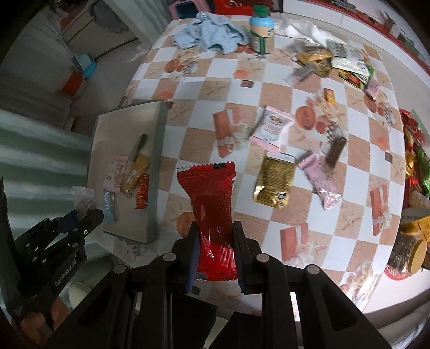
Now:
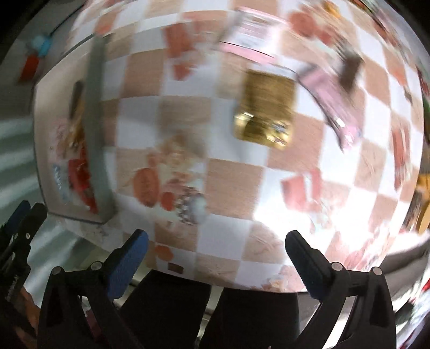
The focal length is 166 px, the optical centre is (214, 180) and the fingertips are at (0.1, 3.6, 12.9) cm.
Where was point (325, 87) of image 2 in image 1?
[314, 167]
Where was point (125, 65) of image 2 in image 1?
[183, 134]
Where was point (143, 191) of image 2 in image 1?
[185, 227]
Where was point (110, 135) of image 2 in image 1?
[166, 183]
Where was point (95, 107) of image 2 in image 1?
[158, 159]
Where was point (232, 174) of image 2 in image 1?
[248, 224]
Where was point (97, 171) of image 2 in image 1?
[151, 206]
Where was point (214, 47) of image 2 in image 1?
[246, 138]
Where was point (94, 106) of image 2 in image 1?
[157, 159]
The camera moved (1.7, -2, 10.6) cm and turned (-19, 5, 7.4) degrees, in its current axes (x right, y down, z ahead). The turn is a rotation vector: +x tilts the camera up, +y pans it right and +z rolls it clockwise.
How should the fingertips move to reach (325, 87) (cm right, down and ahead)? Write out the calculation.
Match in image 1: (314, 167)
Lens distortion: too large to triangulate
Depth ≈ 14.0 cm
Right of the camera ≈ 13.1 cm
Down from the camera ≈ -11.0 cm
From the fingertips = (right, down, depth) − fingertips = (13.1, -11.0, 14.0) − (0.1, 3.6, 12.9) = (13.0, -14.6, 1.1) cm
Would the fingertips close on that exact spot? no
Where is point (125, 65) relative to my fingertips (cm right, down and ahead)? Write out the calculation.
Match in image 1: (183, 134)
Lens distortion: too large to triangulate
Depth ≈ 16.5 cm
Right of the camera ≈ -12.4 cm
Down from the camera ≈ -16.1 cm
From the fingertips = (right, down, depth) − fingertips = (-12.4, -16.1, 16.5) − (0.1, 3.6, 12.9) = (-12.5, -19.7, 3.6) cm
Would the fingertips close on that exact spot? no
